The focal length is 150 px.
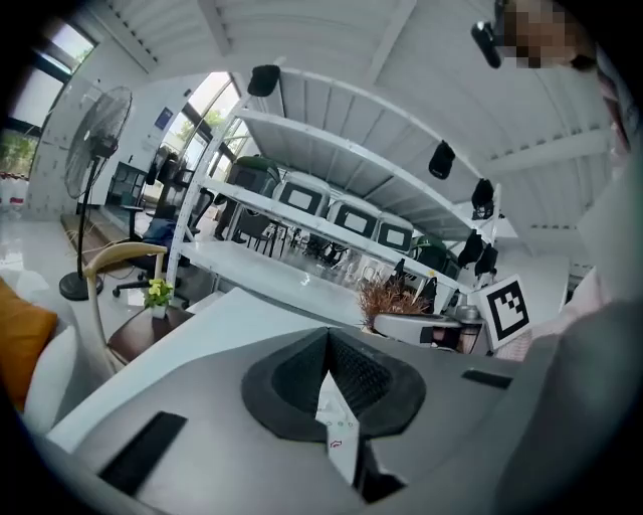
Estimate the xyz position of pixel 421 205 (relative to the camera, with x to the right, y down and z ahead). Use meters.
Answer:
(0.669, -0.342, 0.917)

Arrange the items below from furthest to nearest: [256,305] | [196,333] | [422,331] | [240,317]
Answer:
[256,305]
[240,317]
[196,333]
[422,331]

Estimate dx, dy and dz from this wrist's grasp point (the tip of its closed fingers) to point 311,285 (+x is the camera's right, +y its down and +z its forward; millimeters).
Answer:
(-95, 153, 914)

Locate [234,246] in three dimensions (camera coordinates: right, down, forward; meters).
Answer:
(-0.701, -0.064, 1.078)

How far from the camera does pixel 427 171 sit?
1058 mm

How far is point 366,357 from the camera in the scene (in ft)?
0.218

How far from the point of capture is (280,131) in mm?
695

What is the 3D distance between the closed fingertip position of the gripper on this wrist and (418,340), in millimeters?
115

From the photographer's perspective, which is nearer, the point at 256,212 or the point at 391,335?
the point at 391,335

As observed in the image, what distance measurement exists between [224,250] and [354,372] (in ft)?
3.395

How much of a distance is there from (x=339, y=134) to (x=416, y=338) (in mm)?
1476

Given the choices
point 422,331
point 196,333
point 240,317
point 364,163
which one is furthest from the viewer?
point 364,163

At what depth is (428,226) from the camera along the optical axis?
1207 millimetres

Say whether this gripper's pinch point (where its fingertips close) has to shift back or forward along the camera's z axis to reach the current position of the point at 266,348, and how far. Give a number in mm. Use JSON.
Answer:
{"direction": "back", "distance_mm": 40}

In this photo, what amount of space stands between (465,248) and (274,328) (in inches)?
44.30

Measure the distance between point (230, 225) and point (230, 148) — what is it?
5.166 meters

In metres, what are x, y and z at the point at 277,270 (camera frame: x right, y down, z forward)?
(-0.325, 0.104, 1.023)

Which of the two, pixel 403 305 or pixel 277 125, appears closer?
pixel 403 305

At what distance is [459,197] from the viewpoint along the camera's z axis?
110.9 centimetres

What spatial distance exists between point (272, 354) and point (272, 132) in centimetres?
105.2

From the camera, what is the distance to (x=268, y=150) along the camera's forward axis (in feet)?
3.165

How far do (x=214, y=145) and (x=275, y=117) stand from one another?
1.122 feet

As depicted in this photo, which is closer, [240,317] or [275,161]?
[240,317]

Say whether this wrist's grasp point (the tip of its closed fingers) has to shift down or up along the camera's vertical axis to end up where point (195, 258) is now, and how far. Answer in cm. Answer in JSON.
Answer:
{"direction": "up", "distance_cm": 3.9}

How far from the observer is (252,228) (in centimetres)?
187.1

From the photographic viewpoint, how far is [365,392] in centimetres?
6.2

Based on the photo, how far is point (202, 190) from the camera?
109.2 centimetres
